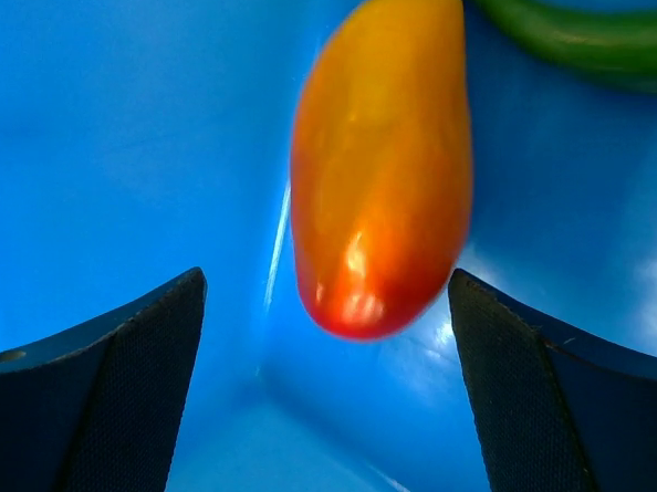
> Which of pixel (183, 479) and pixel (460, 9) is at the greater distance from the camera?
When pixel (183, 479) and pixel (460, 9) are compared by camera distance, the farther is pixel (183, 479).
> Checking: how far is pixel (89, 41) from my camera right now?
The range from the camera to pixel (89, 41) is 0.118 metres.
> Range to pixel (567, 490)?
In this image, the depth of pixel (567, 490) is roughly 0.074 metres.
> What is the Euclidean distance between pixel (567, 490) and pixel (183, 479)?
Measured in 3D, the distance from pixel (567, 490) to pixel (183, 479) is 0.195 metres.
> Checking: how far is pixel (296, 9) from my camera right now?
The range from the camera to pixel (296, 9) is 0.166 metres.
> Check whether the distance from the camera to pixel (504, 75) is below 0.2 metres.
Yes.
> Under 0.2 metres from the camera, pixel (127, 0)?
Yes.
